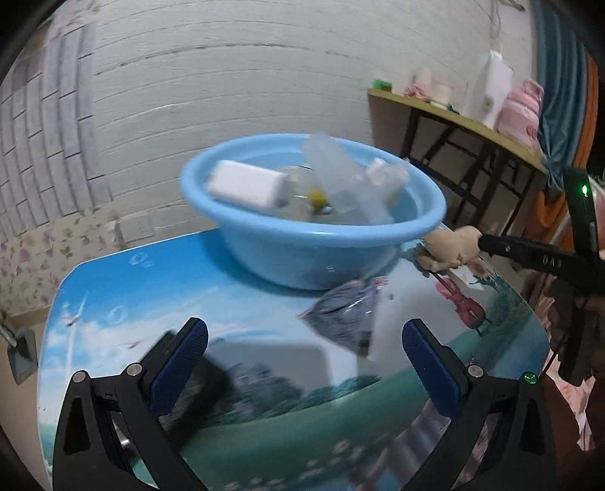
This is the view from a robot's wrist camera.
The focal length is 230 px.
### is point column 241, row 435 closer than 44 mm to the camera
Nope

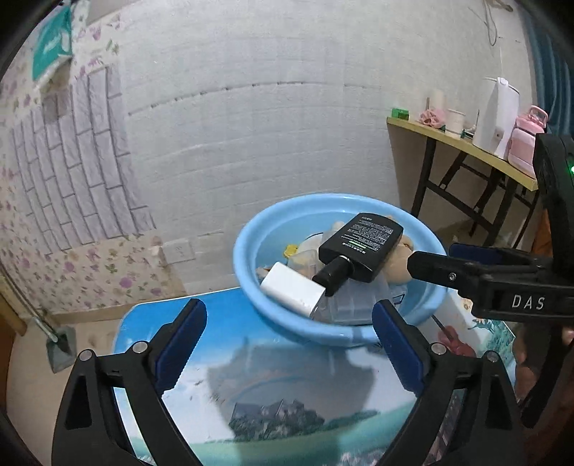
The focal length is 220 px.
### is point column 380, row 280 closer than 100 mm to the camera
Nope

